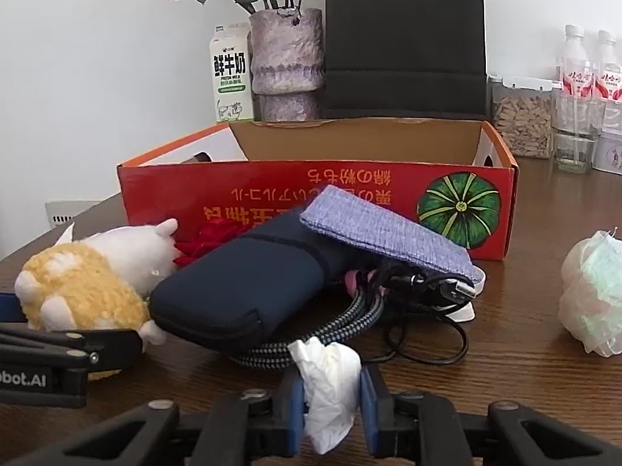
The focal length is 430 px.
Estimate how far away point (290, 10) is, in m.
0.61
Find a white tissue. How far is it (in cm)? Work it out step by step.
Location: (330, 371)
Edge pixels: (322, 344), (341, 441)
Apparent size = √((341 - 322)² + (441 - 344)²) = 99 px
Real size ≈ 3.2 cm
Depth = focal length × real size / apparent size = 430 × 3.2 / 99 = 13.9 cm
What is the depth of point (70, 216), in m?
1.16
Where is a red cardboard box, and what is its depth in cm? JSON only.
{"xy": [423, 169], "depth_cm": 28.8}
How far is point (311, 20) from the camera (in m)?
0.64
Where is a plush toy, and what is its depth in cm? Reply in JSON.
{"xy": [97, 282], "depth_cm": 20.3}
